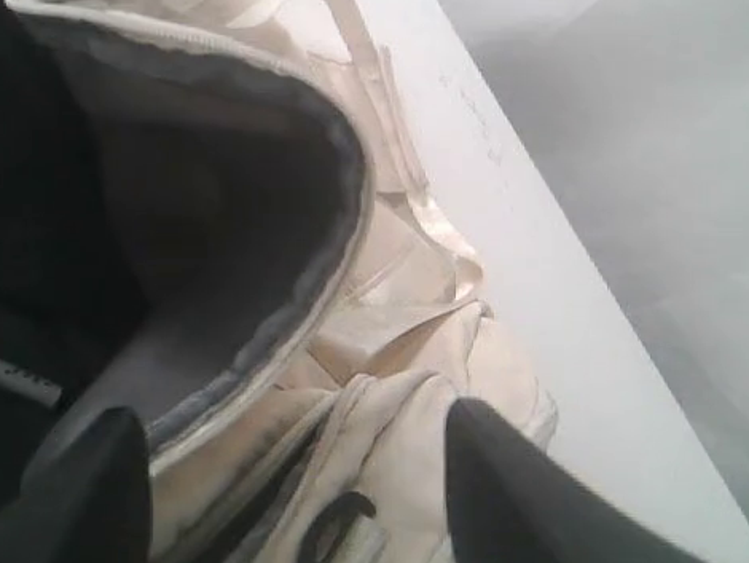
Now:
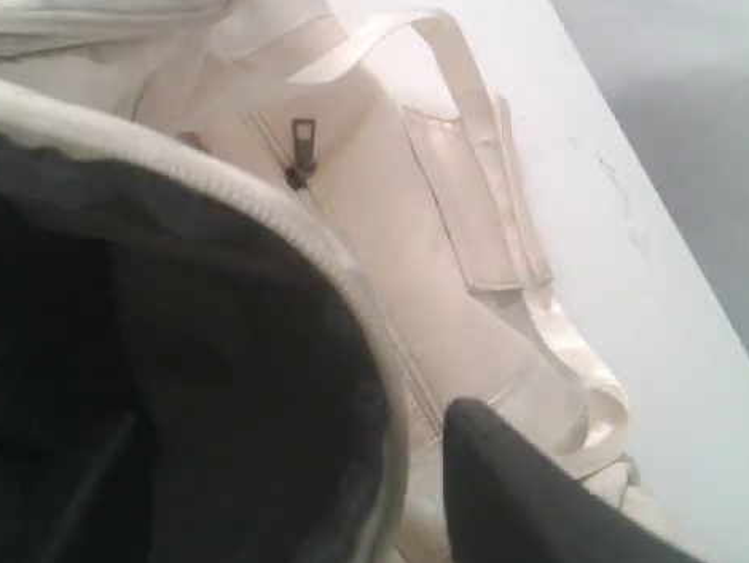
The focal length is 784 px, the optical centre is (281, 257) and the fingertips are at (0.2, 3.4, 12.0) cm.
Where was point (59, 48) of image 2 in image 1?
out of view
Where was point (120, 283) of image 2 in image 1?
[111, 180]
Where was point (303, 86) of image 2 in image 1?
[234, 33]
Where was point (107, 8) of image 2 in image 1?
out of view
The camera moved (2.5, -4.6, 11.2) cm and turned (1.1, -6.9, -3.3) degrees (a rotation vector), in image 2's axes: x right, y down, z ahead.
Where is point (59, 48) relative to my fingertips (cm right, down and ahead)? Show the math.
Match in image 1: out of view, so can't triangulate
Estimated depth ≈ 22.5 cm
Right of the camera = (x - centre x) × depth / focal length = (59 - 281) × 22.5 / 784 = -6.4 cm
Down from the camera = (y - centre y) × depth / focal length = (48 - 257) × 22.5 / 784 = -6.0 cm
From the fingertips = (right, down, depth) - fingertips = (-6.4, -6.0, 22.5) - (0.2, 3.4, 12.0) = (-6.6, -9.4, 10.5) cm
If I closed now, would that point be between the fingertips? no
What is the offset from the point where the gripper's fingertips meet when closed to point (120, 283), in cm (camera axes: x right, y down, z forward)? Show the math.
Match in image 1: (111, 180)
Lens distortion: small
With the camera's turn undone = (111, 180) rotated by (-1.1, 6.9, 3.3) degrees = (212, 190)
Parallax in y = 190 - 283 = -93 px
Pixels from centre = 190 - 257 = -67 px
Depth = (focal length × move down - pixels from centre × move ahead) / parallax = (784 × (-4.6) - (-67) × 11.2) / (-93) = (-3606.4 - (-750.4)) / (-93) = -2856 / (-93) = 30.7 cm
Right of the camera = (x - centre x) × depth / focal length = (120 - 281) × 30.7 / 784 = -6.3 cm
Down from the camera = (y - centre y) × depth / focal length = (283 - 257) × 30.7 / 784 = 1.0 cm
From the fingertips = (right, down, depth) - fingertips = (-6.3, 1.0, 30.7) - (0.2, 3.4, 12.0) = (-6.5, -2.4, 18.7) cm
If I closed now, would that point be between the fingertips? no
